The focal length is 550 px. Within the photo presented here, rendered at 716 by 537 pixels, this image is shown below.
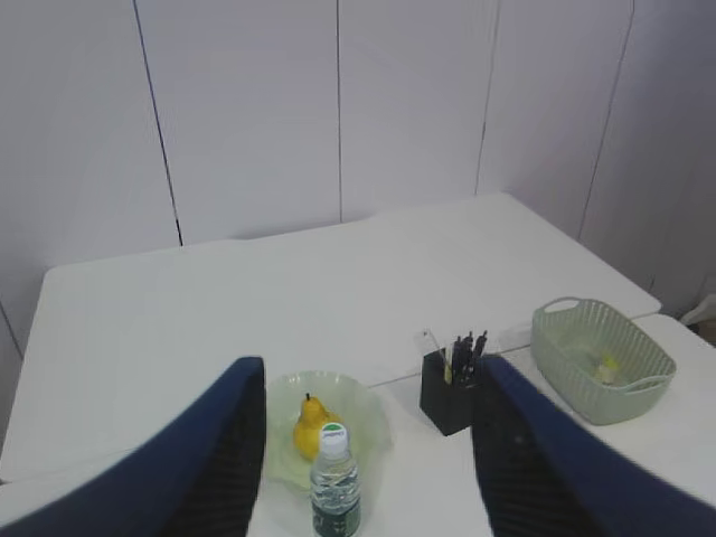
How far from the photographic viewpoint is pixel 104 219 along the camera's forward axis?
1.23 metres

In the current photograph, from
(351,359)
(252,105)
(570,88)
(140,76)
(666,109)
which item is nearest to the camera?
(351,359)

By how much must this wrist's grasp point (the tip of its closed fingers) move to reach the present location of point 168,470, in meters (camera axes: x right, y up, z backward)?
(-0.028, 0.002, 0.045)

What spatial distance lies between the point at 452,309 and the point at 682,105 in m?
1.02

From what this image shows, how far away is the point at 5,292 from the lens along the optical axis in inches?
48.90

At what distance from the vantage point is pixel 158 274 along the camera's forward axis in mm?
1229

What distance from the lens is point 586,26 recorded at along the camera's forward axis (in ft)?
4.42

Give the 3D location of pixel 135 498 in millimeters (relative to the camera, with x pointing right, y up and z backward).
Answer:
(-28, -31, -69)

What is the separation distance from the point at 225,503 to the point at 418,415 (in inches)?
32.16

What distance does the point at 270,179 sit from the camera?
4.301 feet

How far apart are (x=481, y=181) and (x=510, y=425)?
1469 millimetres

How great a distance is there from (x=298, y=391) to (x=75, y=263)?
703mm

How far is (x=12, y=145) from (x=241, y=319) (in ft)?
1.85

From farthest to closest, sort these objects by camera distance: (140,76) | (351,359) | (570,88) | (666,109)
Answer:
(666,109) → (570,88) → (140,76) → (351,359)

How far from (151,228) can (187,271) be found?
0.14 meters

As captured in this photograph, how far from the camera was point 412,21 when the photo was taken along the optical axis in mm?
1215

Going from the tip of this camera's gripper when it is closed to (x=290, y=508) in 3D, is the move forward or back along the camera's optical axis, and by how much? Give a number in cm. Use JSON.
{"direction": "forward", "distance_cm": 61.2}

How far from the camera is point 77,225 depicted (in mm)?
1218

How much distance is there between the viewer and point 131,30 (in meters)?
1.06

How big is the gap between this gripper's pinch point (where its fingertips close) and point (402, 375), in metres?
0.85

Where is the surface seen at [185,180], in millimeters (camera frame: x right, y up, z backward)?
(-392, 156, -1244)

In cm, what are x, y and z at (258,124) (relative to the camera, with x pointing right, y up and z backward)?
(-22.4, 28.0, -123.3)

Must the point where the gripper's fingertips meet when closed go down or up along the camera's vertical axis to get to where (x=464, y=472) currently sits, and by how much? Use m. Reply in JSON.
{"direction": "down", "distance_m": 0.281}

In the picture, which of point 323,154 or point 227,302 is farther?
point 323,154

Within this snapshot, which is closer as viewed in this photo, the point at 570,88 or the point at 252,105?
the point at 252,105

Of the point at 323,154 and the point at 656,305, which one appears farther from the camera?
the point at 323,154

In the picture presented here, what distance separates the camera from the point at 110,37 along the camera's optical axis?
1052 mm
